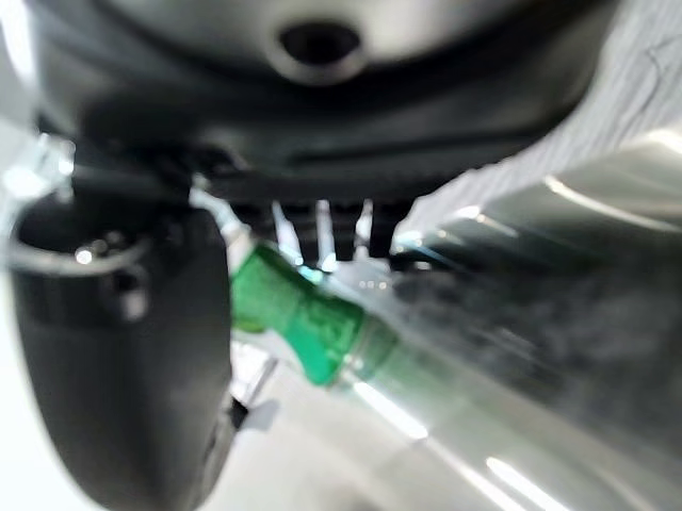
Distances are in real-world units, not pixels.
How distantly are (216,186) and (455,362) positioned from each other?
5.16 inches

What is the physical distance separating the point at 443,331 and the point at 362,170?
0.114 meters

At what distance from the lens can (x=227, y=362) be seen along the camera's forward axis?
0.087 m

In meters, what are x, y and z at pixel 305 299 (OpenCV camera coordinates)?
(-0.015, 0.014, 0.139)

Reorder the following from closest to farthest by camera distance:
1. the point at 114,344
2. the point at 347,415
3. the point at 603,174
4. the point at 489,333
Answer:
the point at 114,344 < the point at 603,174 < the point at 489,333 < the point at 347,415

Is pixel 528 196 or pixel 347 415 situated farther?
pixel 347 415

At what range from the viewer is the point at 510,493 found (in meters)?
0.114

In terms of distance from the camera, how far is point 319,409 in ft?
0.758

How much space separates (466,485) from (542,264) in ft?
0.298

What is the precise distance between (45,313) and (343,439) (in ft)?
0.558

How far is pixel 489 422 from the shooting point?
126mm

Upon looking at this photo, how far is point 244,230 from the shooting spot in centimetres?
11.2

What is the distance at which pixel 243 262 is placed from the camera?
13.9 cm

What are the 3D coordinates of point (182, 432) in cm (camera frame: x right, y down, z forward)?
(-3.8, 4.1, 7.8)

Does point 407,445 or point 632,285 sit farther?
point 407,445

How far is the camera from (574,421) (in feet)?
0.307

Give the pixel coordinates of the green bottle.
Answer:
[309,319]

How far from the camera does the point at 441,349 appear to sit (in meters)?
0.155
